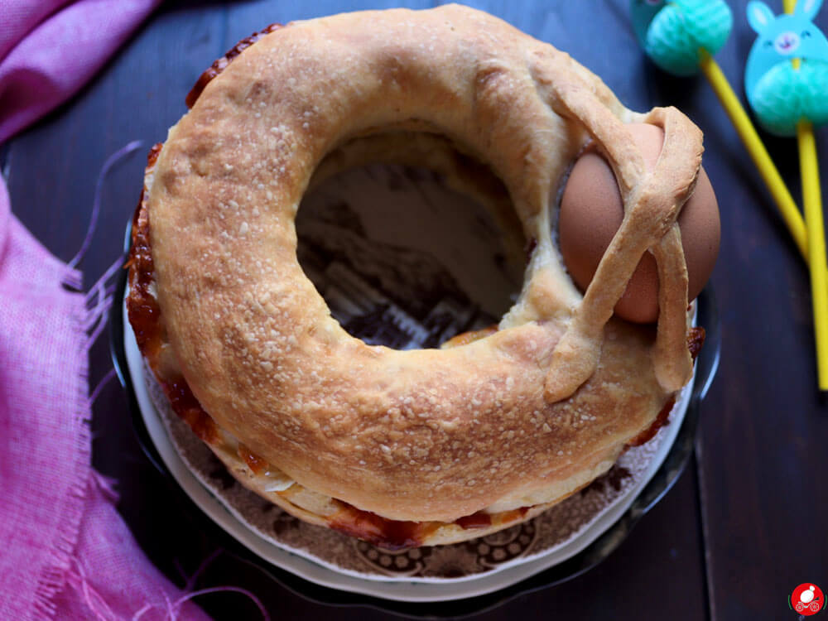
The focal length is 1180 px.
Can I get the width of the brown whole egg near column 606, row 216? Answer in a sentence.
The width across the brown whole egg near column 606, row 216 works out to 5 cm.

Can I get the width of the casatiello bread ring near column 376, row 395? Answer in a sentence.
The width across the casatiello bread ring near column 376, row 395 works out to 18 cm.

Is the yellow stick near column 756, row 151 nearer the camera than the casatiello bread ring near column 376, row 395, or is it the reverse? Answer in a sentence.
Comparing how far the yellow stick near column 756, row 151 and the casatiello bread ring near column 376, row 395 are from the camera, the nearer is the casatiello bread ring.

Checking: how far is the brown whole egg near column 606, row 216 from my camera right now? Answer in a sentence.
Seen from the camera, the brown whole egg near column 606, row 216 lies at a depth of 36 cm.

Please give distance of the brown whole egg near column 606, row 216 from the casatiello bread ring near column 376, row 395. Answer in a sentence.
The distance separating the brown whole egg near column 606, row 216 and the casatiello bread ring near column 376, row 395 is roughly 9 cm.

